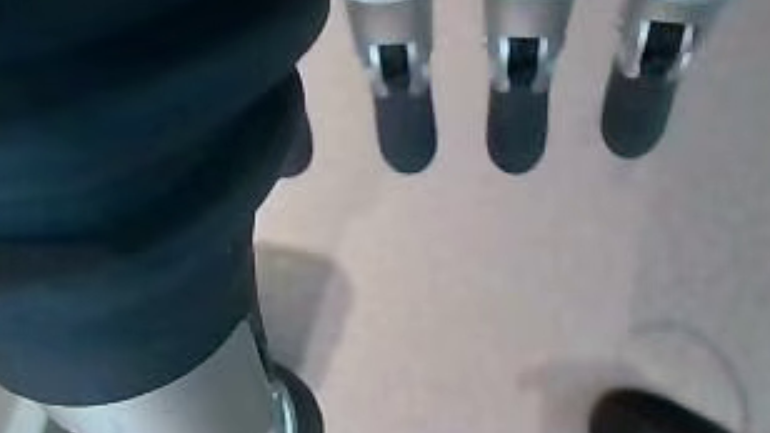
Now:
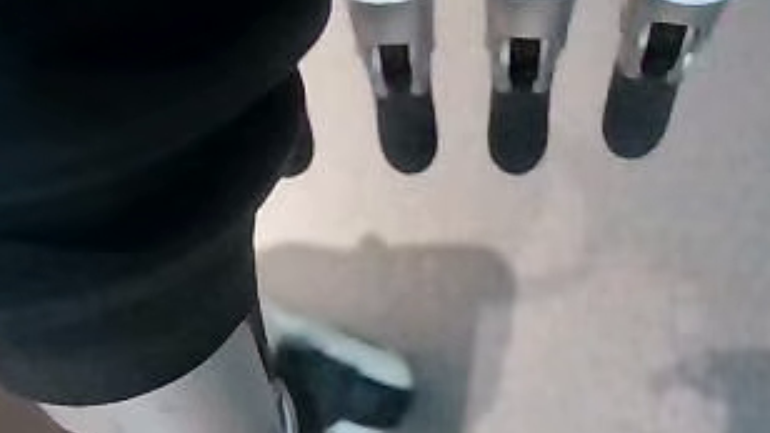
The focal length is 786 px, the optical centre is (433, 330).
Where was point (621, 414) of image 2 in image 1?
[413, 412]
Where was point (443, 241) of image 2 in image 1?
[294, 247]
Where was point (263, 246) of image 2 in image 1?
hidden
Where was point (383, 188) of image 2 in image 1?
hidden
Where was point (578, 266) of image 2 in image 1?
[400, 293]
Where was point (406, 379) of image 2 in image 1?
hidden
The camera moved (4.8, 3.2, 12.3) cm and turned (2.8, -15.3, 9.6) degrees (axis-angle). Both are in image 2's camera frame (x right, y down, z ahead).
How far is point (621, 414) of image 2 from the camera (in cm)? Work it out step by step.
Match in image 1: (413, 412)
Lens distortion: small
Corrected for the turn = (413, 412) rotated by (-2.8, 15.3, -9.6) degrees = (644, 439)
Parallax in y = 439 − 414 = 25 px
Pixels from centre = 439 − 330 = 109 px
Depth = (focal length × move down − pixels from centre × move ahead) / parallax = (786 × 3.2 − 109 × 12.3) / 25 = (2515.2 − 1340.7) / 25 = 1174.5 / 25 = 47.0 cm
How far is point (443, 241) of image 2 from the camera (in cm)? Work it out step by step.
Match in image 1: (294, 247)
Lens distortion: small
Corrected for the turn = (294, 247) rotated by (-2.8, 15.3, -9.6) degrees = (496, 293)
Parallax in x = 496 − 443 = 53 px
Pixels from centre = 496 − 433 = 63 px
Depth = (focal length × move right − pixels from centre × move ahead) / parallax = (786 × 4.8 − 63 × 12.3) / 53 = (3772.8 − 774.9) / 53 = 2997.9 / 53 = 56.6 cm
